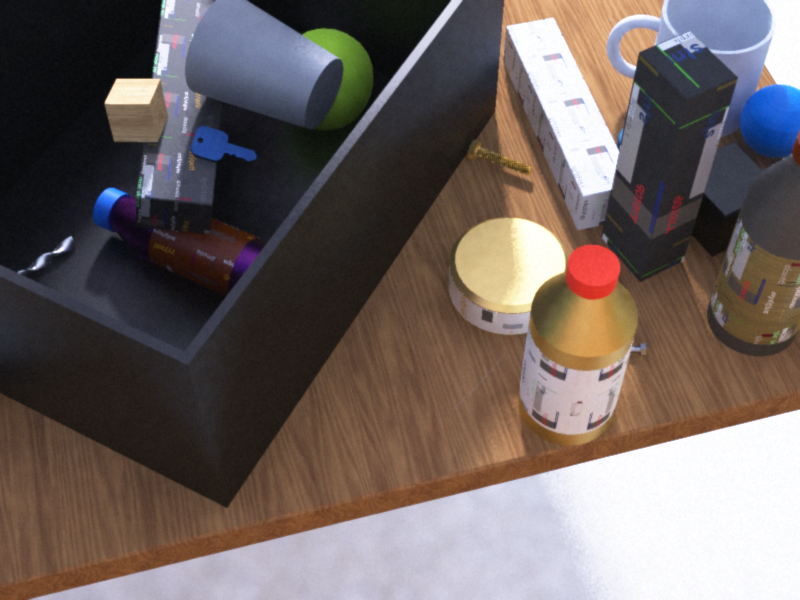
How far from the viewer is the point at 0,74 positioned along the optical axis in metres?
0.874

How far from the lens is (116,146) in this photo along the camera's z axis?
962 millimetres

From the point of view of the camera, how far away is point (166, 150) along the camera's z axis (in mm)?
833

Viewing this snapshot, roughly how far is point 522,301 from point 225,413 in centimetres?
22.9

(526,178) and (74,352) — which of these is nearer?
(74,352)

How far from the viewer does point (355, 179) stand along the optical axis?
760 mm

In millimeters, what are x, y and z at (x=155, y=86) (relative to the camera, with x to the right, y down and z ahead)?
(-165, -144, 822)

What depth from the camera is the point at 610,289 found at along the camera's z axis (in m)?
0.699

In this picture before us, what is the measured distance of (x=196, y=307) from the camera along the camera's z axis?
2.854 ft

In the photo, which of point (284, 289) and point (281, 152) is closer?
point (284, 289)

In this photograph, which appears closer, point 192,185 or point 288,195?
point 192,185

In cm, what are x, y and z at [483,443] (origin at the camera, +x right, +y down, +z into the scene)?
(5.5, 9.5, 80.7)

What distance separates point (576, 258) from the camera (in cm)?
70.2

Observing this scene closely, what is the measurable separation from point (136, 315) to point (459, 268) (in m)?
0.232

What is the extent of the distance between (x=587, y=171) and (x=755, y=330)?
170mm

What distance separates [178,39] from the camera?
2.908ft

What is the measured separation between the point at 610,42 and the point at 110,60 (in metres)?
0.403
